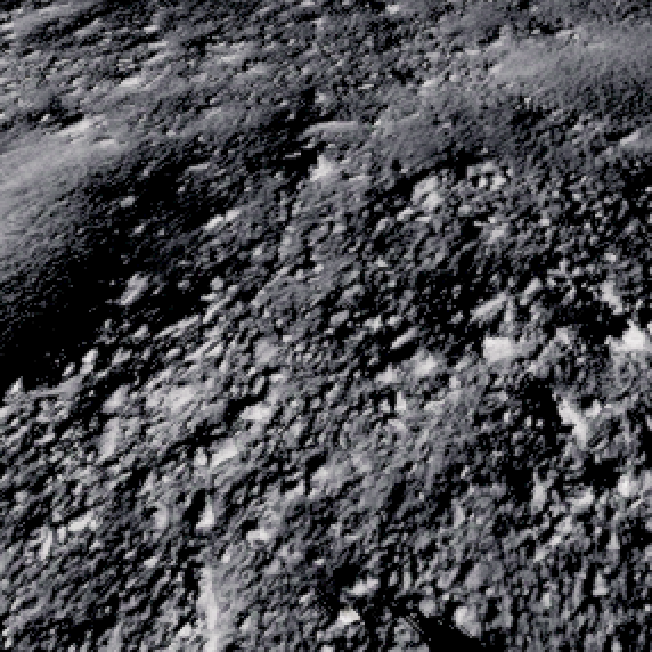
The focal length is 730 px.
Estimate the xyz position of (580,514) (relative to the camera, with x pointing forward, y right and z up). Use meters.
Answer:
(1.45, 0.47, -0.33)

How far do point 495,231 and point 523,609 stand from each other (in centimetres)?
99

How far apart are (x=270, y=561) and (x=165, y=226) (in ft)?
3.51

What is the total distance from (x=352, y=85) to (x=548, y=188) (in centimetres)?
91

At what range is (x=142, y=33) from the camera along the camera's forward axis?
3.14m

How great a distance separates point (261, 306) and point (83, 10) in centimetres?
236

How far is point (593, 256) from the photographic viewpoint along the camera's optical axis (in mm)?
1909

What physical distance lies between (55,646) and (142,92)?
2.01 metres

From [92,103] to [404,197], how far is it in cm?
134

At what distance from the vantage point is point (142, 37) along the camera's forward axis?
3106mm

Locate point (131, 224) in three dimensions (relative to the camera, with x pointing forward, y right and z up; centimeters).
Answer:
(215, -58, 31)

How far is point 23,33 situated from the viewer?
3.19m

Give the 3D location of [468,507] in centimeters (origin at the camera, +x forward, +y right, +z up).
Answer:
(147, 27, -32)

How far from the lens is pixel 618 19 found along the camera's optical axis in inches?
113

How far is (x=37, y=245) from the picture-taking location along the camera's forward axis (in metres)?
2.09

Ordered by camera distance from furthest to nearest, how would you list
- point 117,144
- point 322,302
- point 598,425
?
point 117,144 → point 322,302 → point 598,425

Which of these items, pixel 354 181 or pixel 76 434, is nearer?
pixel 76 434

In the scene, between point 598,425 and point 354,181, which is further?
point 354,181

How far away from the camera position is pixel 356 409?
164cm

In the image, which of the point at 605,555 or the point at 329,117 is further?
the point at 329,117

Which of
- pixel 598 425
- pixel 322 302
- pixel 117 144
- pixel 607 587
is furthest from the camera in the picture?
pixel 117 144

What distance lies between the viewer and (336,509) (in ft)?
4.88

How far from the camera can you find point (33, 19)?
330cm
